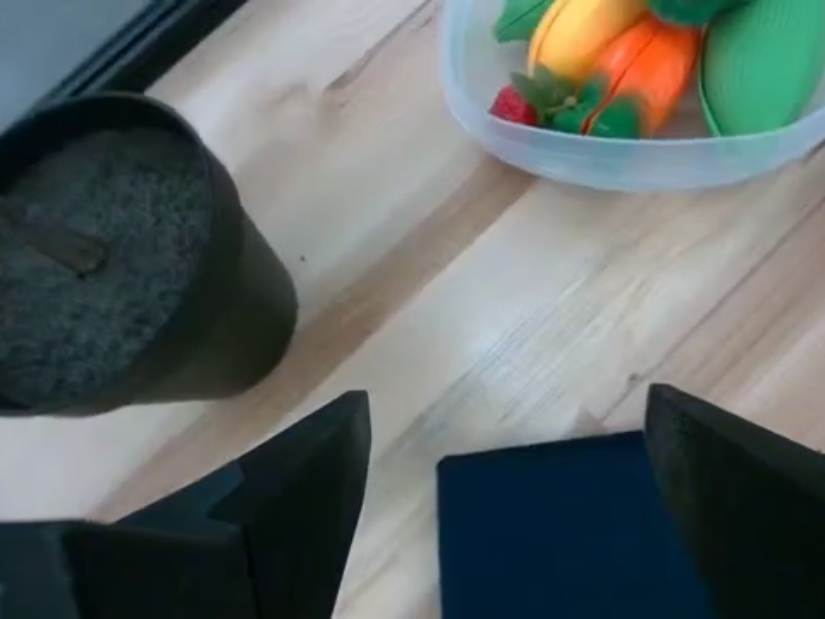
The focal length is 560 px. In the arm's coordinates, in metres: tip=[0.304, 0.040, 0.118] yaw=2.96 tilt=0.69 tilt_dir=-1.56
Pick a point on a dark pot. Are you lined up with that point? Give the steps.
Dark pot: at (86, 258)
Going straight down, the gripper lands at: (528, 460)
Error right in the image ≈ -0.151 m
Error up in the image ≈ 0.067 m
Image right, in the arm's axes = (cos(yaw), sin(yaw)) = (cos(2.96), sin(2.96)) = (-0.984, 0.181)
Image up, in the arm's axes = (-sin(yaw), cos(yaw)) = (-0.181, -0.984)
Move = error right × image right + error up × image up = -0.151 × (-0.984, 0.181) + 0.067 × (-0.181, -0.984) = (0.136, -0.093) m
Goal = tip + move = (0.304, 0.040) + (0.136, -0.093) = (0.440, -0.053) m
Length of the move = √(0.136² + (-0.093)²) = 0.165 m
Lined up (within 0.02 m)? 0.165 ≥ 0.02, so no
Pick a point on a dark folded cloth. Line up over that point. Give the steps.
Dark folded cloth: at (566, 527)
Going straight down, the gripper lands at: (528, 460)
Error right in the image ≈ 0.014 m
Error up in the image ≈ -0.025 m
Image right, in the arm's axes = (cos(yaw), sin(yaw)) = (cos(2.96), sin(2.96)) = (-0.984, 0.181)
Image up, in the arm's axes = (-sin(yaw), cos(yaw)) = (-0.181, -0.984)
Move = error right × image right + error up × image up = 0.014 × (-0.984, 0.181) + (-0.025) × (-0.181, -0.984) = (-0.009, 0.027) m
Goal = tip + move = (0.304, 0.040) + (-0.009, 0.027) = (0.295, 0.067) m
Length of the move = √((-0.009)² + 0.027²) = 0.028 m
Lined up before moving (within 0.02 m)? 0.028 ≥ 0.02, so no
